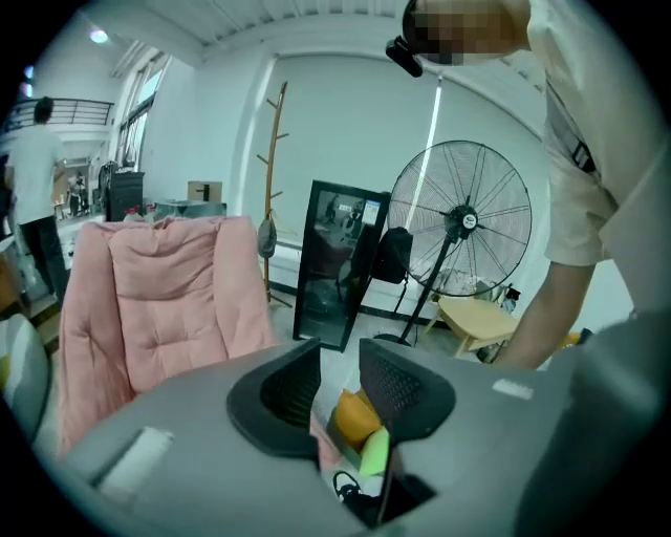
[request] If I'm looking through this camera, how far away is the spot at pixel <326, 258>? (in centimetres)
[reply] 83.6 centimeters
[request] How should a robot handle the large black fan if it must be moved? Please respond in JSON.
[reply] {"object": "large black fan", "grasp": "the upright pole", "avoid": "the wire guard and blades", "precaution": "ensure that it is switched off and unplugged, and keep it upright"}
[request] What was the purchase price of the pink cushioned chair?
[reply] The photo cannot show this.
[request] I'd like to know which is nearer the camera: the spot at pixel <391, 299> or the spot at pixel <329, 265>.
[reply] The spot at pixel <329, 265>
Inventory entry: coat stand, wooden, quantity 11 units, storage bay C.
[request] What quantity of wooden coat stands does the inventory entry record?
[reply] 11 units
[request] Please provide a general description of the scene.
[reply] The photo shows a bright indoor space with white walls and a high ceiling, viewed through a wide-angle lens. A pink cushioned chair stands on the left, with a wooden coat stand, a dark-framed mirror-like panel and a large black fan further back. One person leans in on the right, and another stands in the background on the left.
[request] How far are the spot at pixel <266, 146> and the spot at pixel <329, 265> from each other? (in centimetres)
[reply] 141.5 centimeters
